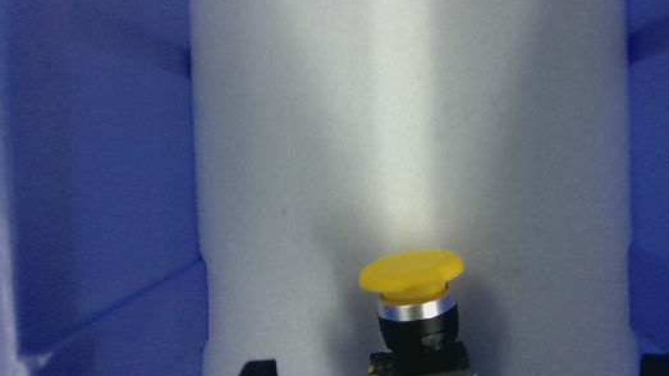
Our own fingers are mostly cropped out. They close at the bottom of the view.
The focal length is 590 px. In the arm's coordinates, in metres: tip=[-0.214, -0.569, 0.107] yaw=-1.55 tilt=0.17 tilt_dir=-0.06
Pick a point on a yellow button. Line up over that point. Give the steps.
Yellow button: pixel (416, 342)
Going straight down, the gripper lands at: (444, 328)
Error right in the image ≈ -0.010 m
Error up in the image ≈ -0.005 m
Image right, in the arm's axes = (cos(yaw), sin(yaw)) = (cos(-1.55), sin(-1.55)) = (0.021, -1.000)
Image up, in the arm's axes = (-sin(yaw), cos(yaw)) = (1.000, 0.021)
Move = error right × image right + error up × image up = -0.010 × (0.021, -1.000) + (-0.005) × (1.000, 0.021) = (-0.005, 0.010) m
New position = tip + move = (-0.214, -0.569) + (-0.005, 0.010) = (-0.219, -0.559) m
Length of the move = √((-0.005)² + 0.010²) = 0.011 m
Lined up before the move (within 0.02 m)? 0.011 < 0.02, so yes
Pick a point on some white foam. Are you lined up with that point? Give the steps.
White foam: pixel (409, 68)
Going straight down, the gripper lands at: (444, 328)
Error right in the image ≈ -0.010 m
Error up in the image ≈ 0.098 m
Image right, in the arm's axes = (cos(yaw), sin(yaw)) = (cos(-1.55), sin(-1.55)) = (0.021, -1.000)
Image up, in the arm's axes = (-sin(yaw), cos(yaw)) = (1.000, 0.021)
Move = error right × image right + error up × image up = -0.010 × (0.021, -1.000) + 0.098 × (1.000, 0.021) = (0.098, 0.012) m
New position = tip + move = (-0.214, -0.569) + (0.098, 0.012) = (-0.116, -0.557) m
Length of the move = √(0.098² + 0.012²) = 0.099 m
Lined up (within 0.02 m)? 0.099 ≥ 0.02, so no
